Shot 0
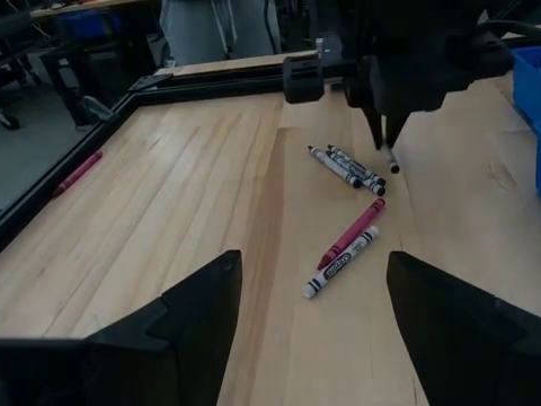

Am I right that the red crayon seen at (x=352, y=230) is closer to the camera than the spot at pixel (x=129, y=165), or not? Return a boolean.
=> True
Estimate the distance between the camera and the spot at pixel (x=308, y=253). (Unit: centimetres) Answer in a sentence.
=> The distance from the camera to the spot at pixel (x=308, y=253) is 29.0 centimeters.
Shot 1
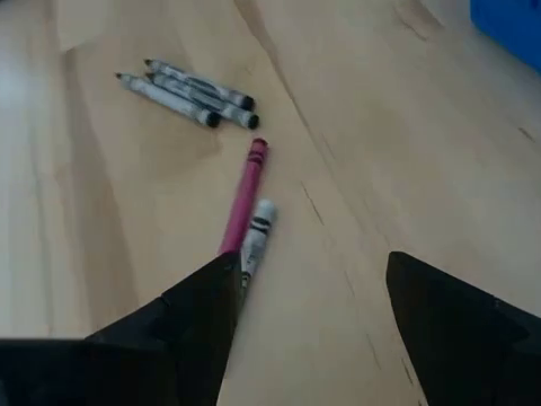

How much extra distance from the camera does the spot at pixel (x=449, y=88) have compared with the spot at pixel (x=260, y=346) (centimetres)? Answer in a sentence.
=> The range offset of the spot at pixel (x=449, y=88) beyond the spot at pixel (x=260, y=346) is 2.6 centimeters.
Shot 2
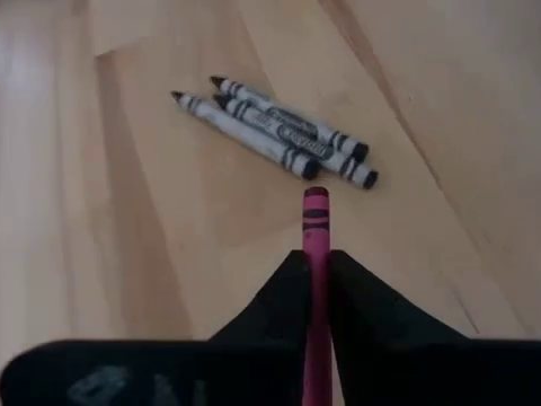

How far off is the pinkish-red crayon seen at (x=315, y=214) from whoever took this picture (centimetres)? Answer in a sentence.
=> The range from the camera to the pinkish-red crayon seen at (x=315, y=214) is 11.2 centimeters.
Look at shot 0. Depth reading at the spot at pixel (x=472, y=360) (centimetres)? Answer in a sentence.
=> Relative to the camera, the spot at pixel (x=472, y=360) sits at a depth of 6.6 centimeters.
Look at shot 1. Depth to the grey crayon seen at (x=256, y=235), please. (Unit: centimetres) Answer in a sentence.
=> The grey crayon seen at (x=256, y=235) appears at a camera distance of 17.1 centimeters.
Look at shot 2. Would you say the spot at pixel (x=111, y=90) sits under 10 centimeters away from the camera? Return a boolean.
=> False
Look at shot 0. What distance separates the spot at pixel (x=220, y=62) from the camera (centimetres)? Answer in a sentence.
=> The distance from the camera to the spot at pixel (x=220, y=62) is 70.3 centimeters.
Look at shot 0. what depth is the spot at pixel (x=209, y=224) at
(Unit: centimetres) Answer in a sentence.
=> The distance from the camera to the spot at pixel (x=209, y=224) comes out to 33.9 centimeters.
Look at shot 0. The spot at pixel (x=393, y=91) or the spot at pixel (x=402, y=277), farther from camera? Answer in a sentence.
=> Between the spot at pixel (x=393, y=91) and the spot at pixel (x=402, y=277), the more distant from the lens is the spot at pixel (x=393, y=91).
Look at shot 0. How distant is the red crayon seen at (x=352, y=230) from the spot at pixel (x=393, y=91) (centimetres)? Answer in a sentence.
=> In the real scene, the spot at pixel (x=393, y=91) and the red crayon seen at (x=352, y=230) are separated by 11.1 centimeters, point to point.
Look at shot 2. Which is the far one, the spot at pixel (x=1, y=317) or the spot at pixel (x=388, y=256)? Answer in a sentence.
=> Between the spot at pixel (x=1, y=317) and the spot at pixel (x=388, y=256), the more distant from the lens is the spot at pixel (x=1, y=317).
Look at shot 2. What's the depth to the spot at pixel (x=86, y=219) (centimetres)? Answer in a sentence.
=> In camera coordinates, the spot at pixel (x=86, y=219) has a depth of 17.8 centimeters.
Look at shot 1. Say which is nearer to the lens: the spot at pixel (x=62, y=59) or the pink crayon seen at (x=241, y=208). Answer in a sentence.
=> Looking at the spot at pixel (x=62, y=59) and the pink crayon seen at (x=241, y=208), the camera sits closer to the pink crayon seen at (x=241, y=208).
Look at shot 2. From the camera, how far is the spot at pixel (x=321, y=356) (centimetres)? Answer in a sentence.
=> The spot at pixel (x=321, y=356) lies at roughly 9.3 centimeters from the camera.
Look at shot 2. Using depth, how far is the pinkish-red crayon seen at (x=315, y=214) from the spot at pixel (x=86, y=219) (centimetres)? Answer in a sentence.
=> Taking depth into account, the pinkish-red crayon seen at (x=315, y=214) and the spot at pixel (x=86, y=219) are 12.2 centimeters apart.
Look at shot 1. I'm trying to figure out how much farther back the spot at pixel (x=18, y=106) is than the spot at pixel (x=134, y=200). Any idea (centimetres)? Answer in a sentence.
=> Along the depth axis, the spot at pixel (x=18, y=106) lies beyond the spot at pixel (x=134, y=200) by 6.5 centimeters.
